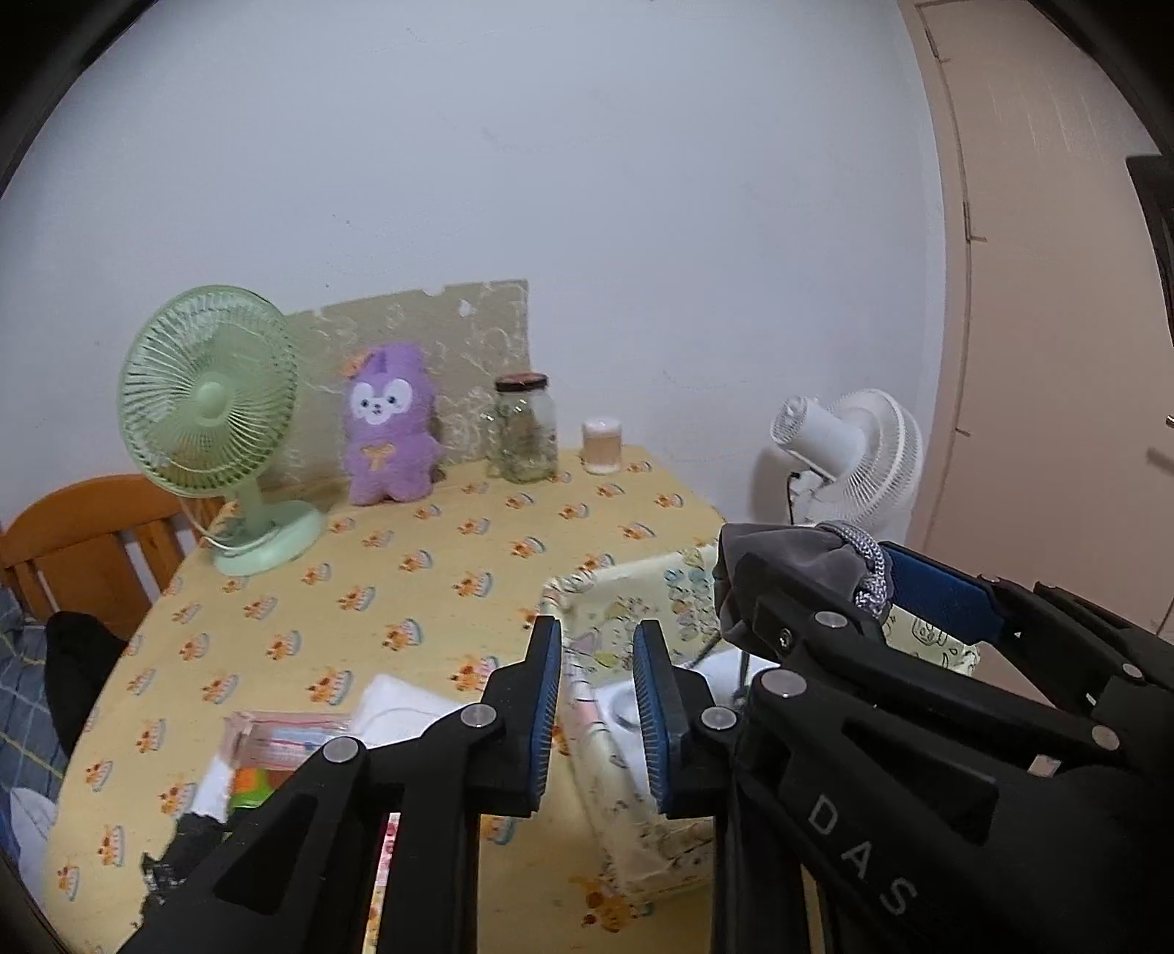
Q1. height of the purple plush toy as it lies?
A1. Approximately 0.183m

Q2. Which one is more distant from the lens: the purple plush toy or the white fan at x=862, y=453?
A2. The white fan

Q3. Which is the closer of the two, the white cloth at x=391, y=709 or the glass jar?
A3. The white cloth

